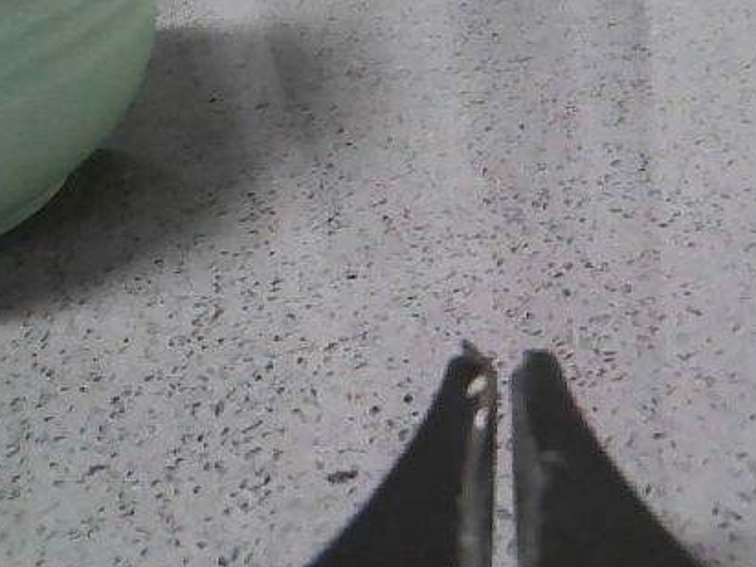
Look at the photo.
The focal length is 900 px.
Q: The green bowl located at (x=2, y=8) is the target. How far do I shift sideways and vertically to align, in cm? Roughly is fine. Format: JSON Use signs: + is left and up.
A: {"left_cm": 11, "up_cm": 3}
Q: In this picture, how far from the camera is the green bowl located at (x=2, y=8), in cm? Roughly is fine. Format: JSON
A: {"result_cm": 21}
